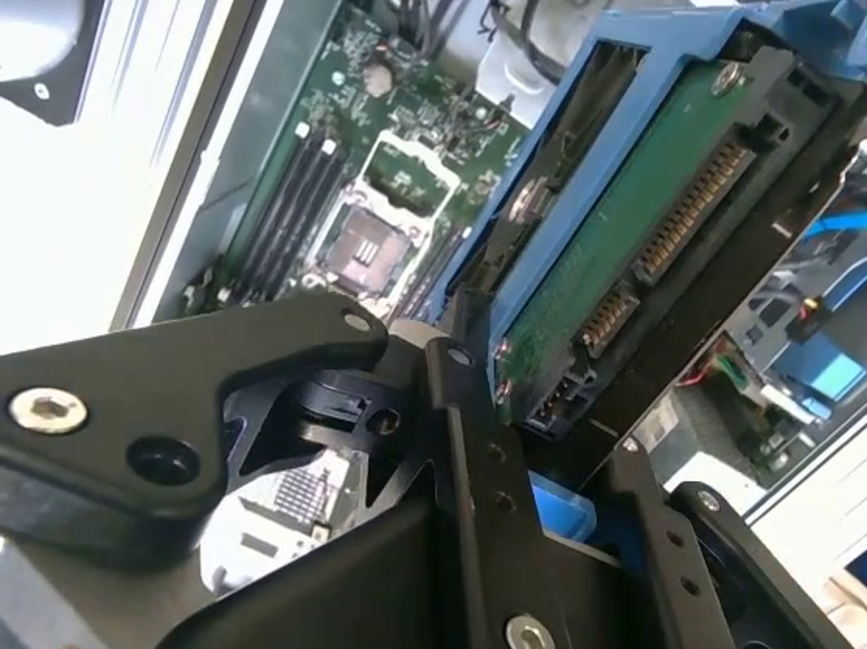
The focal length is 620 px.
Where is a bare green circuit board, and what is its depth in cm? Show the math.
Position in the image: (678, 143)
Opposite edges: (512, 388), (712, 93)
Apparent size = √((712 − 512)² + (388 − 93)²) = 356 px
Real size ≈ 6.3 cm
Depth = focal length × real size / apparent size = 620 × 6.3 / 356 = 11.0 cm
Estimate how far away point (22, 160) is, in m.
0.487
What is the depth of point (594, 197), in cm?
12.4
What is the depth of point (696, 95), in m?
0.107
